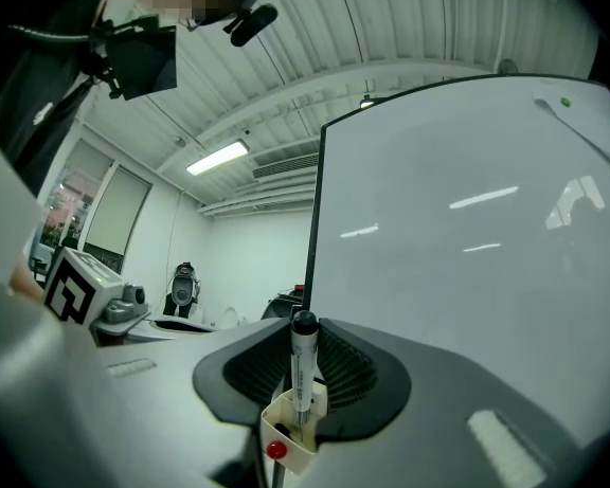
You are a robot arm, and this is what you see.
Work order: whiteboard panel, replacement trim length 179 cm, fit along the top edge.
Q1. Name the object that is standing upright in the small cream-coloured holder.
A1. a marker pen

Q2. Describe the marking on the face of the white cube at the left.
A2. a bold black-and-white geometric tag

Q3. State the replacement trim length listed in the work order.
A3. 179 cm

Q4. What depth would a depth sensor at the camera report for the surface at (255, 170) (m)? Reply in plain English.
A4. 2.15 metres or so.

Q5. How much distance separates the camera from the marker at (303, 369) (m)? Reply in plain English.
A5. Its depth is about 0.10 metres.

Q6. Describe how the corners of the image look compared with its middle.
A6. The corners are darkened, while the middle is bright.

